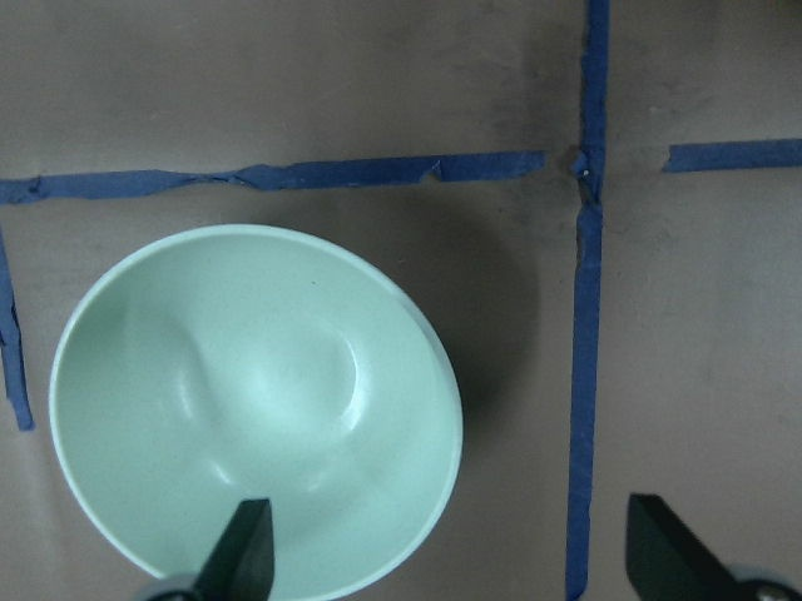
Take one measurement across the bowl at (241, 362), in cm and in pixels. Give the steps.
Real size ≈ 13.5 cm
Edge pixels: (52, 369), (460, 450)
Apparent size = √((460 − 52)² + (450 − 369)²) = 416 px
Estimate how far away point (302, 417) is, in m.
0.241
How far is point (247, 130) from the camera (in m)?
0.217
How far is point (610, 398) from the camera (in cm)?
23.8
